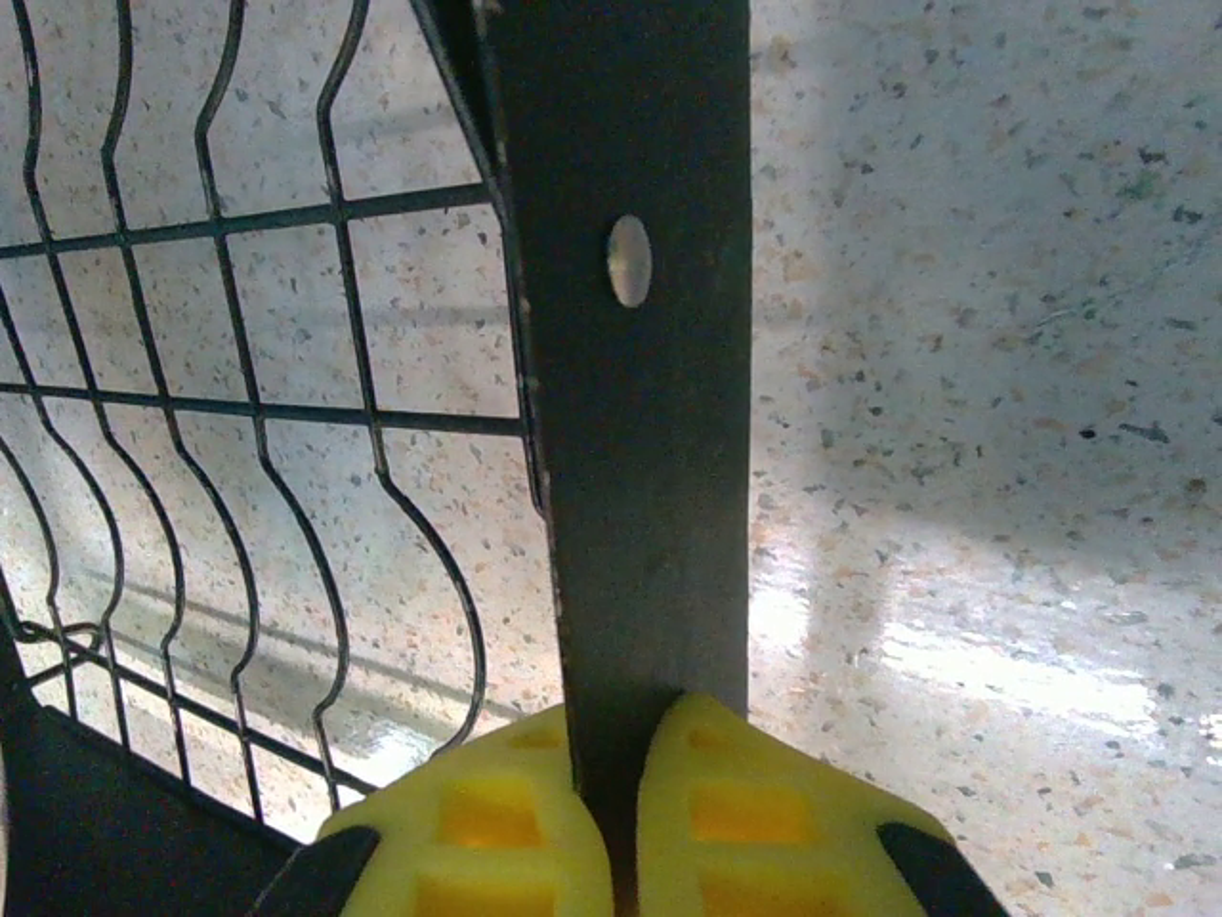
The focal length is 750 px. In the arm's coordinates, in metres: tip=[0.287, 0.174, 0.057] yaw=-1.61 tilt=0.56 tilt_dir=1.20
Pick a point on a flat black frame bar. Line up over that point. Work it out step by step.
Flat black frame bar: pixel (631, 383)
Where the gripper would land: (762, 592)
Offset right in the image ~ 0.007 m (as if seen from straight overhead; perspective puts the point's pixel left of the landing spot)
Offset up in the image ~ 0.048 m
Image right, in the arm's axes = (cos(yaw), sin(yaw)) = (cos(-1.61), sin(-1.61)) = (-0.039, -0.999)
Image up, in the arm's axes = (-sin(yaw), cos(yaw)) = (0.999, -0.039)
Move = offset right * image right + offset up * image up = 0.007 * (-0.039, -0.999) + 0.048 * (0.999, -0.039) = (0.048, -0.009) m
New position = tip + move = (0.287, 0.174) + (0.048, -0.009) = (0.335, 0.165) m
Length of the move = sqrt(0.048**2 + (-0.009)**2) = 0.049 m
Lined up before moving (within 0.02 m)? 0.049 >= 0.02, so no
